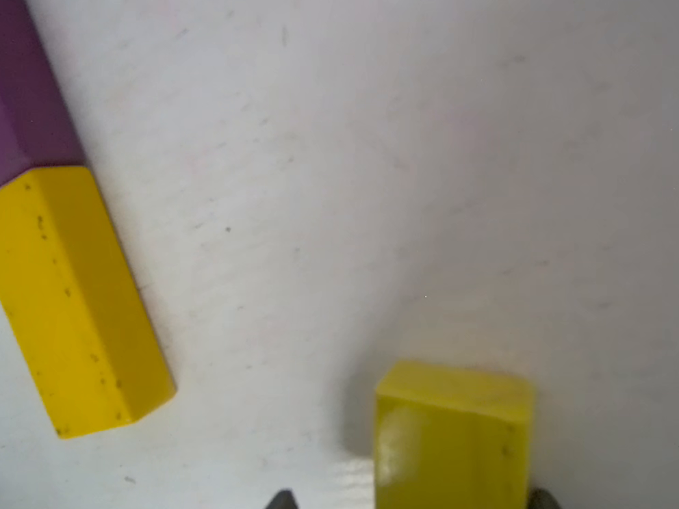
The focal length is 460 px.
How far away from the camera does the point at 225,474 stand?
0.125m

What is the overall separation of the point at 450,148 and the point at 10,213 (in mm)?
103

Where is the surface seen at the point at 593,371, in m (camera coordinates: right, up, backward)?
(0.048, -0.020, -0.081)

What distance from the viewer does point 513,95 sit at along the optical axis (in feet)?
0.252

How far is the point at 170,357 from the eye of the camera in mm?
125

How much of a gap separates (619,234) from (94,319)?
113mm

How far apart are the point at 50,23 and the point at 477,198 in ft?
0.354

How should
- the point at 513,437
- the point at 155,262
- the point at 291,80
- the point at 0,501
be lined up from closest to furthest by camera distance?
the point at 513,437
the point at 291,80
the point at 155,262
the point at 0,501

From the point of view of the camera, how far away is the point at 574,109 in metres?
0.073

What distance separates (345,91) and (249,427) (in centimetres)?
7.9

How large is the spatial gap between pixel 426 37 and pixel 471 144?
0.019m

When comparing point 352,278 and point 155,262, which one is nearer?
point 352,278

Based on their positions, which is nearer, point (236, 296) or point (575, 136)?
point (575, 136)

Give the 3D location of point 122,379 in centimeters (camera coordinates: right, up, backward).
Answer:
(-5.0, -2.7, -11.6)

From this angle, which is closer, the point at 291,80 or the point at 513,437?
the point at 513,437

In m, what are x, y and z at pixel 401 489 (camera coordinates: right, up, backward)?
(0.012, -0.040, -0.083)

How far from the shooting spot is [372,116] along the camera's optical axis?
8.8 centimetres

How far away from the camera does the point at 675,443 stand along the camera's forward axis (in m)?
0.077

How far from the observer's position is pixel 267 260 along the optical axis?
0.346ft

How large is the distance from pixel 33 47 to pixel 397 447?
4.64 inches

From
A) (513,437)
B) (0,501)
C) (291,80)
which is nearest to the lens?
(513,437)

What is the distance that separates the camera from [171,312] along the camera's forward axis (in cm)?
12.2

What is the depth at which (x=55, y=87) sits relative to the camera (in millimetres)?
120
